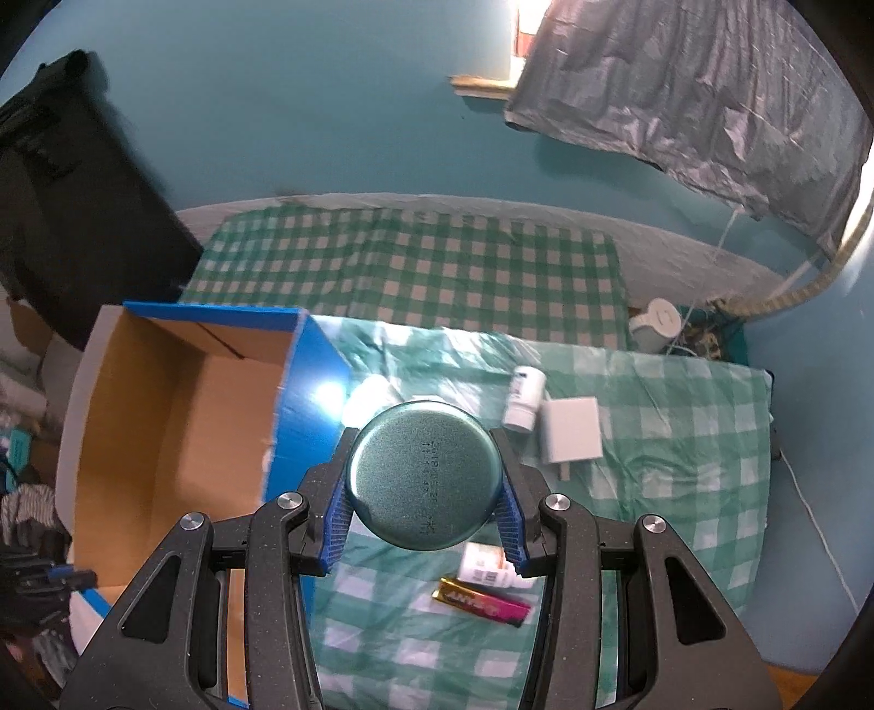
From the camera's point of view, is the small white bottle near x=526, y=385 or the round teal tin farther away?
The small white bottle.
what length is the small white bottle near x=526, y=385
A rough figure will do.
About 2 inches.
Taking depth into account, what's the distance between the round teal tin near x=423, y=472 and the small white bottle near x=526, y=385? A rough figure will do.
About 8 inches.
